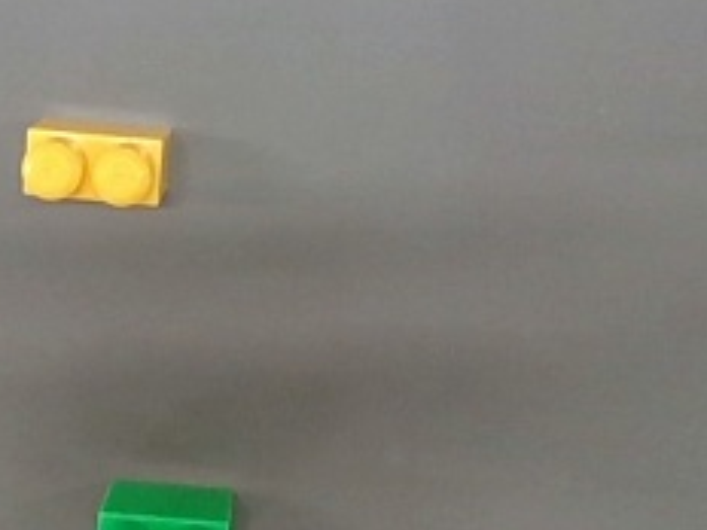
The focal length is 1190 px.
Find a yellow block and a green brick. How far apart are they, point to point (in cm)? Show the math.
Yellow block: pixel (77, 162), depth: about 52.7 cm
Green brick: pixel (153, 528), depth: about 56.0 cm
Offset across the image: about 17.7 cm
Depth offset = 56.0 - 52.7 = 3.3 cm
Total distance = sqrt(offset across the image^2 + depth offset^2) = sqrt(17.7^2 + 3.3^2) = 18.0 cm
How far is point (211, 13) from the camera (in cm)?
56.1
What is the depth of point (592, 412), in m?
0.583
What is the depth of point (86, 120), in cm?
57.1
